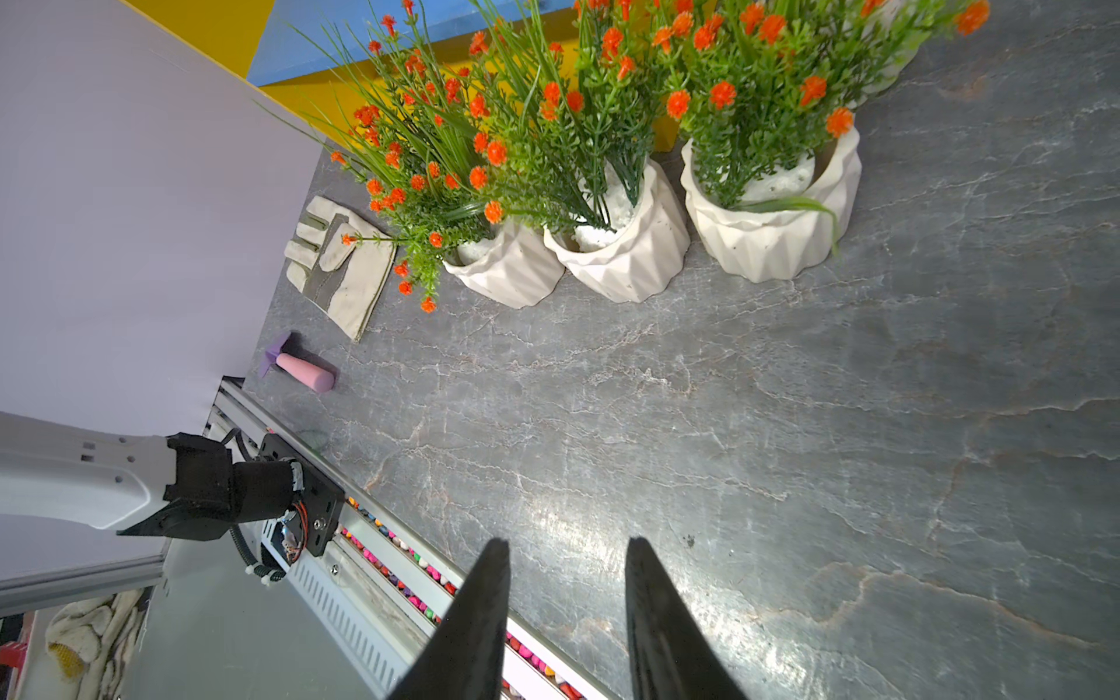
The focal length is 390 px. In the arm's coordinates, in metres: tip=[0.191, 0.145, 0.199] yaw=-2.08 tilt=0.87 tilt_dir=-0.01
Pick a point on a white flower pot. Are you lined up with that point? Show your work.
White flower pot: at (515, 275)
Spot straight below the gripper: (710, 497)
Error right in the image: about -0.123 m
Error up in the image: about 0.151 m
Image right, in the arm's axes = (cos(yaw), sin(yaw)) = (cos(-2.08), sin(-2.08)) = (-0.487, -0.873)
Image up, in the arm's axes = (-sin(yaw), cos(yaw)) = (0.873, -0.487)
Move = error right * image right + error up * image up = -0.123 * (-0.487, -0.873) + 0.151 * (0.873, -0.487) = (0.192, 0.034) m
Target = tip + move = (0.191, 0.145) + (0.192, 0.034) = (0.383, 0.179) m
Length of the move = sqrt(0.192^2 + 0.034^2) = 0.195 m
Lined up (within 0.02 m)? 0.195 >= 0.02, so no
